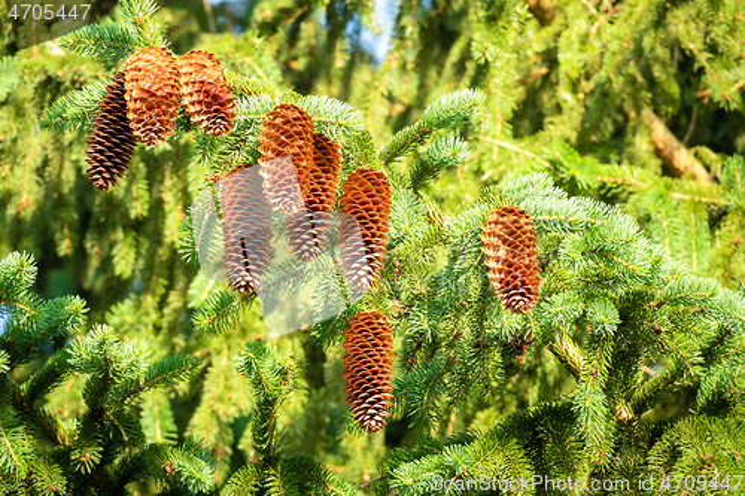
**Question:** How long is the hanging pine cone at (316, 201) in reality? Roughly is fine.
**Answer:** 11 centimeters

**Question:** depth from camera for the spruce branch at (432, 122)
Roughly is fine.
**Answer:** 76 centimeters

